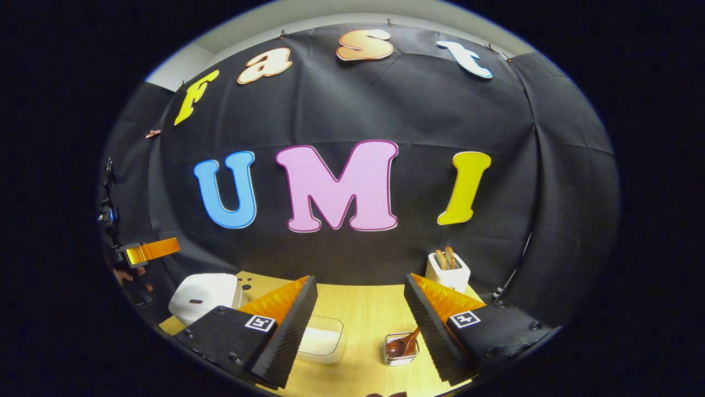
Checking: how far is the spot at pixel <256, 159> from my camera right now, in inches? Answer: 20 in
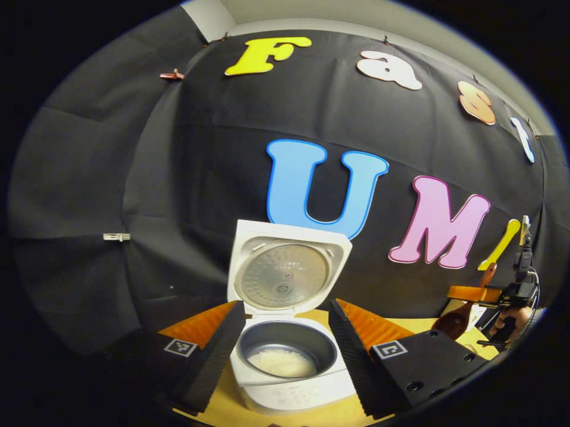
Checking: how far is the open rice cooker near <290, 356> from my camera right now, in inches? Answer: 14 in
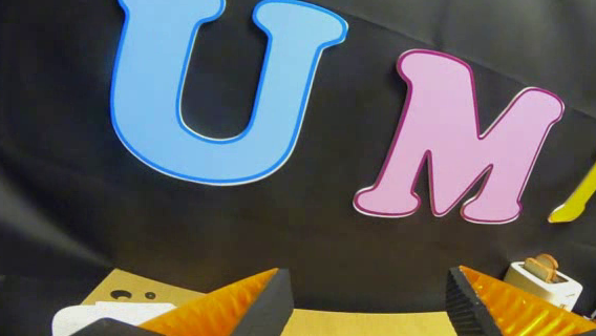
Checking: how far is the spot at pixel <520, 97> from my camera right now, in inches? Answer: 19 in
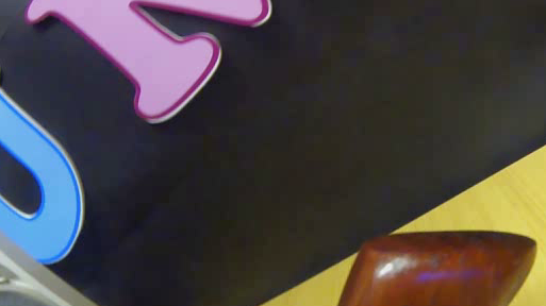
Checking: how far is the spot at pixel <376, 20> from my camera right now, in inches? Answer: 12 in
